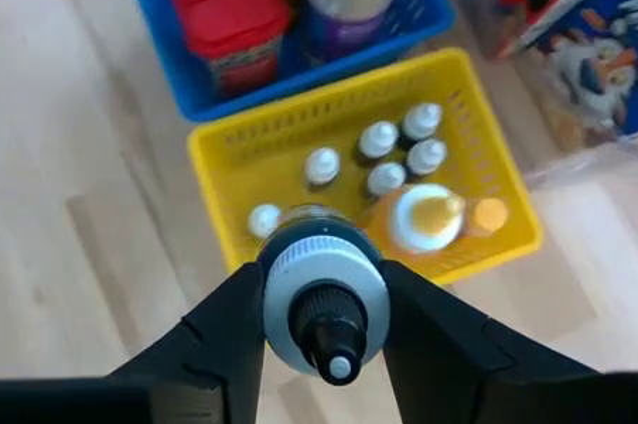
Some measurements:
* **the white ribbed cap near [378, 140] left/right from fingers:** Right: 3.8 centimetres.
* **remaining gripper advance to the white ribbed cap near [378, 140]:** 14.8 centimetres.
